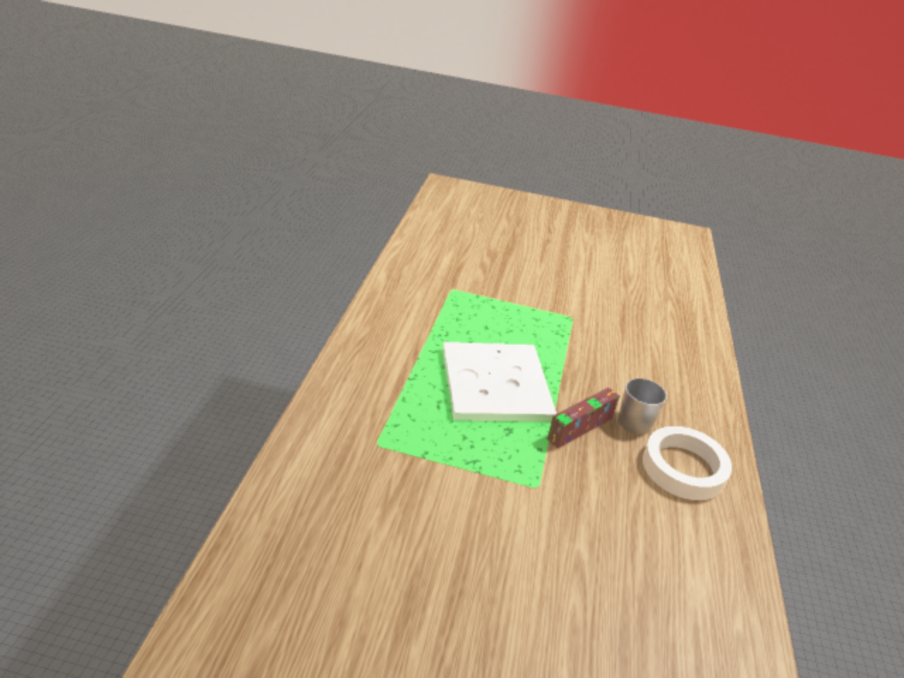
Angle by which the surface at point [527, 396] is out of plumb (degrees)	90
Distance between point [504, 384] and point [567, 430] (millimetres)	119
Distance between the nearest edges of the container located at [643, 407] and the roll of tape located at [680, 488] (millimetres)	15
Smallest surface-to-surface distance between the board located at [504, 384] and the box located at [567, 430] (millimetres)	18
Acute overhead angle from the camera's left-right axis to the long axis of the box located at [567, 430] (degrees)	39
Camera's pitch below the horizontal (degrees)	36
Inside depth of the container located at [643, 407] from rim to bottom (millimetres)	51
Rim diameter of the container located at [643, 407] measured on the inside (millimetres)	51
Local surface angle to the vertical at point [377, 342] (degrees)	90
